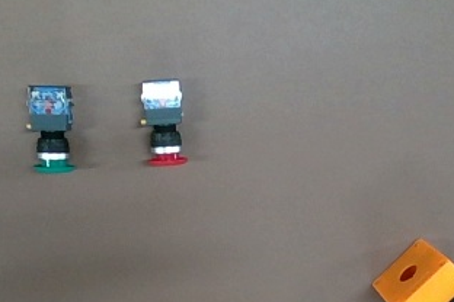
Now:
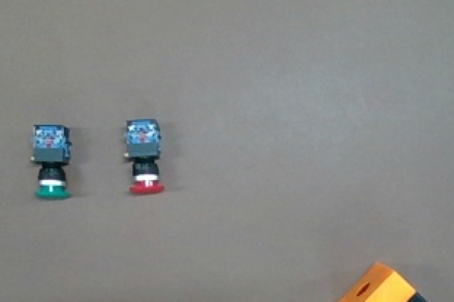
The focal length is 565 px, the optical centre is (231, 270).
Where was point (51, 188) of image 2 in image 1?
[53, 162]
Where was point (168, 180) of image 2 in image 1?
[189, 148]
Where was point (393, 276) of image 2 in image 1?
[446, 265]
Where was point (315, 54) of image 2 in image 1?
out of view
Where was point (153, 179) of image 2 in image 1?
[175, 151]
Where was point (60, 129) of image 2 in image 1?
[61, 91]
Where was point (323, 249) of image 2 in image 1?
[363, 224]
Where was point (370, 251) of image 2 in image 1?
[413, 227]
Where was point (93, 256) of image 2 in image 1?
[104, 235]
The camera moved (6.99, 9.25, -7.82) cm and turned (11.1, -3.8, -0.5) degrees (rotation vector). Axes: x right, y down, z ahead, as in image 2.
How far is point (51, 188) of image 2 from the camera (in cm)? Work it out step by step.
In image 1: (53, 162)
Lens distortion: small
Corrected for the turn = (53, 162) rotated by (-11.1, 3.8, 0.5) degrees = (97, 272)
Parallax in y = 272 − 188 = 84 px
Pixels from centre = 272 − 270 = 2 px
Depth = (focal length × move down − pixels from centre × move ahead) / parallax = (565 × 9.25 − 2 × (-7.82)) / 84 = (5226.25 − (-15.64)) / 84 = 5241.89 / 84 = 62.4 cm
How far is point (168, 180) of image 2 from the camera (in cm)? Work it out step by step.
In image 1: (189, 148)
Lens distortion: small
Corrected for the turn = (189, 148) rotated by (-11.1, 3.8, 0.5) degrees = (228, 259)
Parallax in y = 259 − 180 = 79 px
Pixels from centre = 259 − 270 = -11 px
Depth = (focal length × move down − pixels from centre × move ahead) / parallax = (565 × 9.25 − (-11) × (-7.82)) / 79 = (5226.25 − 86.02) / 79 = 5140.23 / 79 = 65.1 cm
